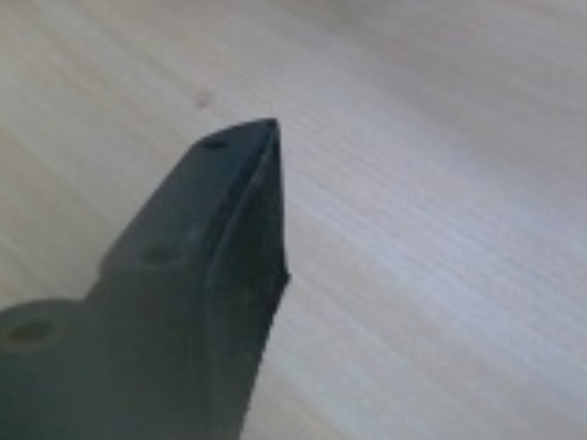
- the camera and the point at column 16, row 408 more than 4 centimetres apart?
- yes
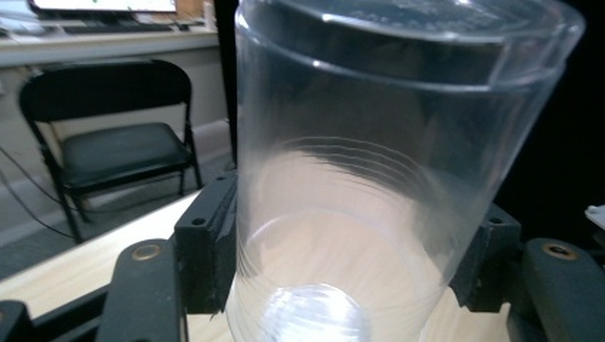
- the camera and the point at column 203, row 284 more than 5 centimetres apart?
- yes
